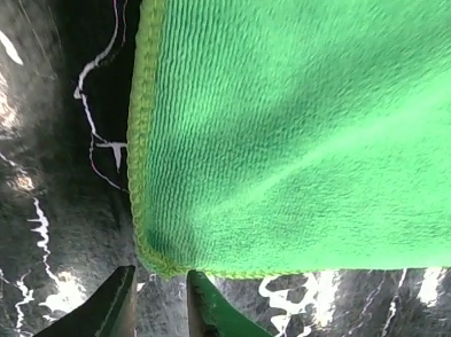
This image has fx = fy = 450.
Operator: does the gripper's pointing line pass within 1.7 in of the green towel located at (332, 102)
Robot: no
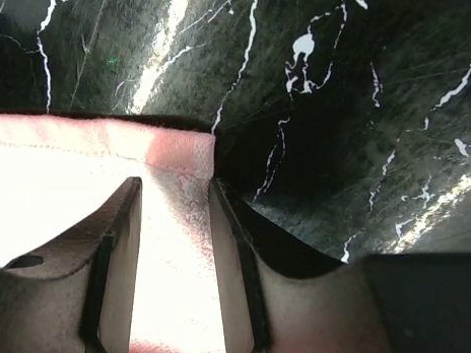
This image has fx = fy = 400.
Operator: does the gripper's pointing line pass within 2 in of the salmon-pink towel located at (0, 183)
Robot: no
